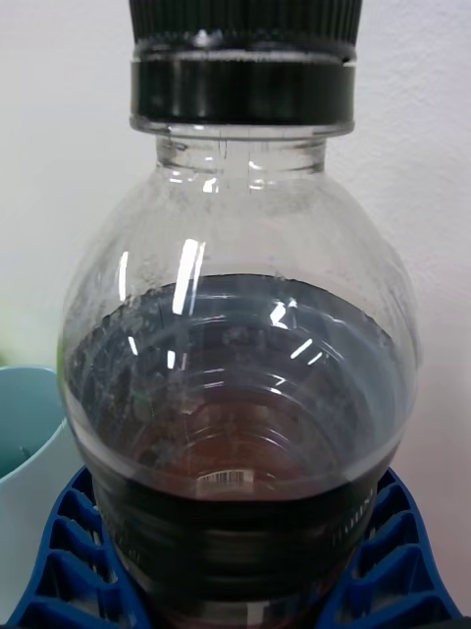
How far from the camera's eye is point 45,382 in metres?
0.381

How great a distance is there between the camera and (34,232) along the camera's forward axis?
32.8cm

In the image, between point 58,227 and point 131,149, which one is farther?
point 58,227

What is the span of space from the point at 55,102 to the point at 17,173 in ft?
0.268

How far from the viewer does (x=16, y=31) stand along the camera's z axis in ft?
0.787

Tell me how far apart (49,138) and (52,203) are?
5.0cm

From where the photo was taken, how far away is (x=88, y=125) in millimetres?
242

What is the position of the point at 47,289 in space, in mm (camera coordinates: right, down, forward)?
(-172, -26, 360)

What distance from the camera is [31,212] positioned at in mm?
316

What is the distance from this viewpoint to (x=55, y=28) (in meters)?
0.224

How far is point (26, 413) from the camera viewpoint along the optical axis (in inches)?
15.66

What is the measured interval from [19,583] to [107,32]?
1.324ft

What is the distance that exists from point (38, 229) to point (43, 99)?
0.347 feet

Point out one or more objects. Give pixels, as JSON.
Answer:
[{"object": "bottle", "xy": [235, 392]}]

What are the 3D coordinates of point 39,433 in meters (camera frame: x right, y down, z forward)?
(-0.203, 0.123, 0.404)

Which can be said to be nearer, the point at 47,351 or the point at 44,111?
the point at 44,111

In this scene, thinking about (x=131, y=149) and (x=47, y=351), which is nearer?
(x=131, y=149)

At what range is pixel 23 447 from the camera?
40.7cm
